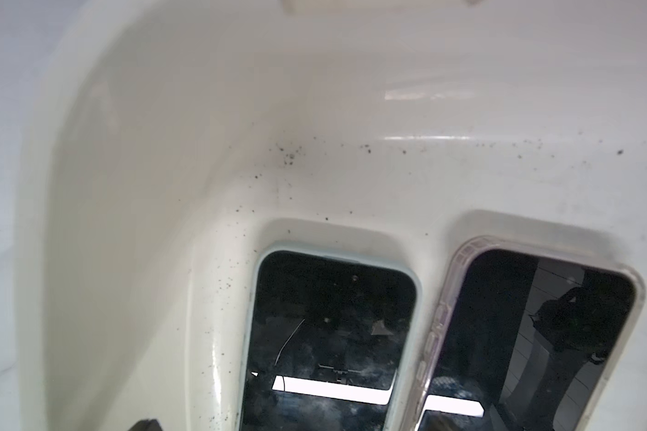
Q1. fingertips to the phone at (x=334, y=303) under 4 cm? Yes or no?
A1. no

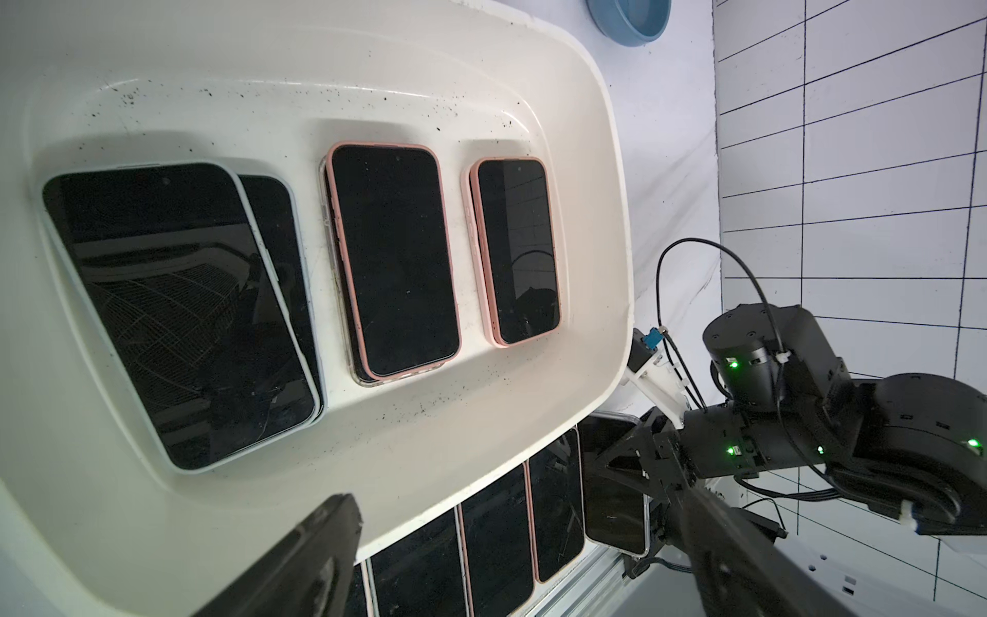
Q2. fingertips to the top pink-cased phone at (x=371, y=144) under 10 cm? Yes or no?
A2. no

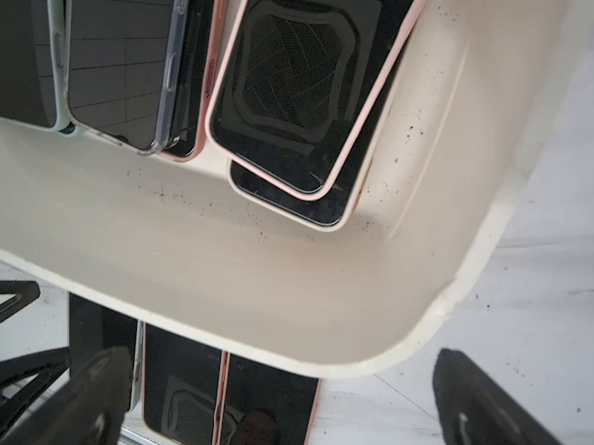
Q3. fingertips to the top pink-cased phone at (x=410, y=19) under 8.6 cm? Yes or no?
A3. no

